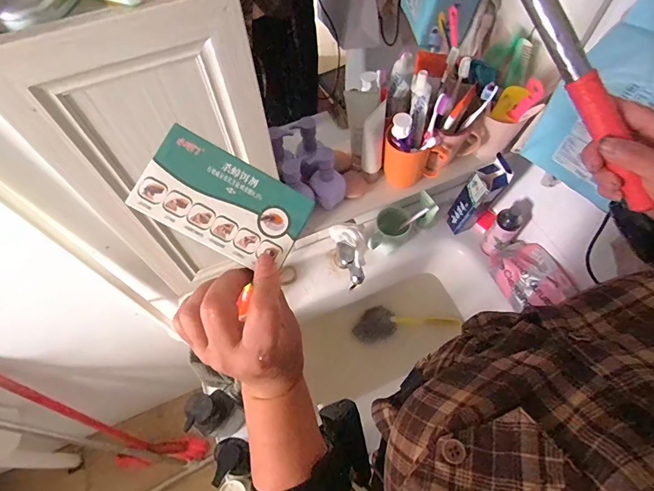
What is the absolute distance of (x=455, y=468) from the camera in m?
0.208

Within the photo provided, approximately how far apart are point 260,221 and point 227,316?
6.5 cm

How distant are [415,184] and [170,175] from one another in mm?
584

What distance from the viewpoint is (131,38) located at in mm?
314

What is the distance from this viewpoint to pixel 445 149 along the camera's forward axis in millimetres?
672

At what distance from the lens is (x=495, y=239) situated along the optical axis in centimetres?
86.8

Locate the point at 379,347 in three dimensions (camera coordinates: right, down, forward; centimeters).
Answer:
(13.2, 25.8, 95.0)

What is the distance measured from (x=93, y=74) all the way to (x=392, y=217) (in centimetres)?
66.6

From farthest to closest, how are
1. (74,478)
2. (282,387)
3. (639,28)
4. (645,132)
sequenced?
(74,478) → (639,28) → (645,132) → (282,387)

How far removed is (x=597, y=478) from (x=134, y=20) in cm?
42.2

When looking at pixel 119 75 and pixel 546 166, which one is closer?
pixel 119 75

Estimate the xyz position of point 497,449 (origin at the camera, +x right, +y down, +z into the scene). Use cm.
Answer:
(9.4, 11.2, 20.6)

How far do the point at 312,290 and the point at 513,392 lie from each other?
2.377 ft

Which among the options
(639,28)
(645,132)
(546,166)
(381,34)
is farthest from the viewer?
(381,34)

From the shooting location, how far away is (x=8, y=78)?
0.975ft

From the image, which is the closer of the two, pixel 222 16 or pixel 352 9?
pixel 222 16

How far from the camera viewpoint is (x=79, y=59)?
31.1 centimetres

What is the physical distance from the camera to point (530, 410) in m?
0.214

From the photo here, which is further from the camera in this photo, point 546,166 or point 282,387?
point 546,166

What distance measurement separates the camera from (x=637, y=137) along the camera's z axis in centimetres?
32.2

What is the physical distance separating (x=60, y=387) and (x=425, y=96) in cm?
123.2

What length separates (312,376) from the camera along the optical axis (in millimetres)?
907

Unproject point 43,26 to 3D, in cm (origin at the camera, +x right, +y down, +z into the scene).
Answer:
(-22.0, -17.0, 29.0)
